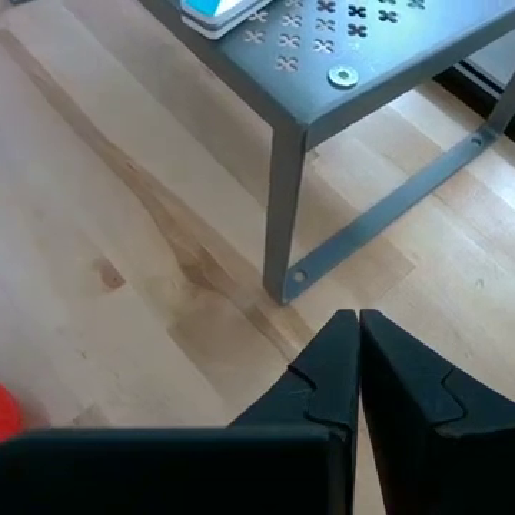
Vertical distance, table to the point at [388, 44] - 14 cm.
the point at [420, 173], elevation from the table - 0 cm.
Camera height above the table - 23 cm.
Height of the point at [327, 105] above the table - 14 cm.
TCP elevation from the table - 13 cm.
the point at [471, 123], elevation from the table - 0 cm.
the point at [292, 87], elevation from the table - 14 cm.
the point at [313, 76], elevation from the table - 14 cm.
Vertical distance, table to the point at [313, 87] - 14 cm.
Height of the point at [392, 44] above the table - 14 cm.
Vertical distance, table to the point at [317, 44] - 14 cm.
